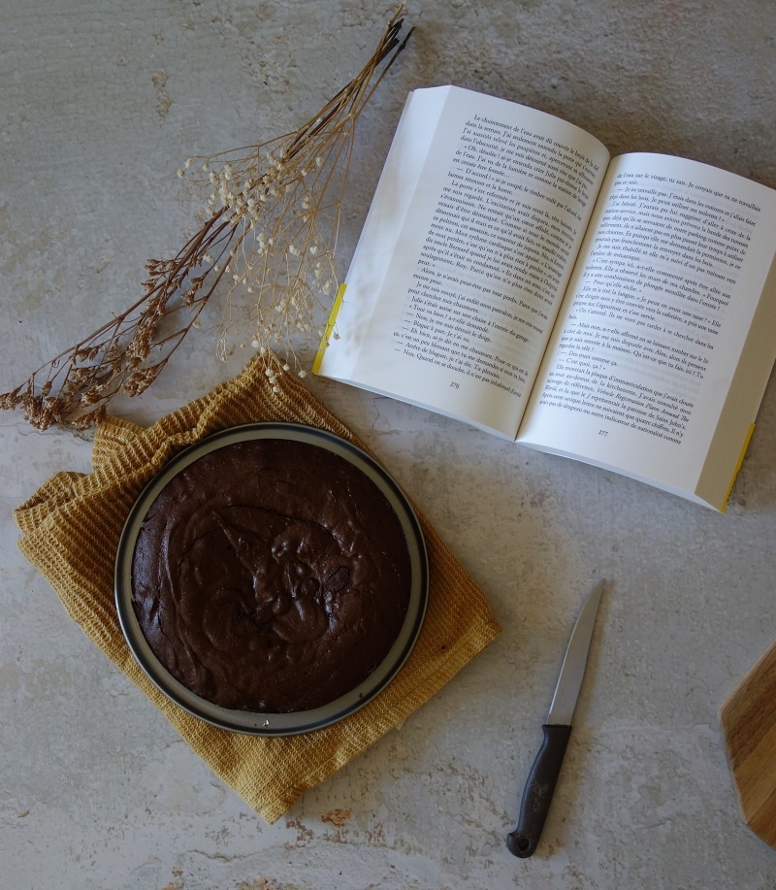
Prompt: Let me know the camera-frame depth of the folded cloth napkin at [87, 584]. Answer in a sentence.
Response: Relative to the camera, the folded cloth napkin at [87, 584] sits at a depth of 79.8 cm.

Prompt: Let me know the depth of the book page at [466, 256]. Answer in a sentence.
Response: Relative to the camera, the book page at [466, 256] sits at a depth of 81.8 cm.

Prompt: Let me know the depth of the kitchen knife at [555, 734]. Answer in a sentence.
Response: Relative to the camera, the kitchen knife at [555, 734] sits at a depth of 82.6 cm.

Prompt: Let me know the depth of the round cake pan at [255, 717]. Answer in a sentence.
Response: Relative to the camera, the round cake pan at [255, 717] sits at a depth of 79.7 cm.

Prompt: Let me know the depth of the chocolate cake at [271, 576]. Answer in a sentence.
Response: Relative to the camera, the chocolate cake at [271, 576] sits at a depth of 79.1 cm.

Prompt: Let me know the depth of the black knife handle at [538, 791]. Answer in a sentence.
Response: Relative to the camera, the black knife handle at [538, 791] sits at a depth of 82.5 cm.

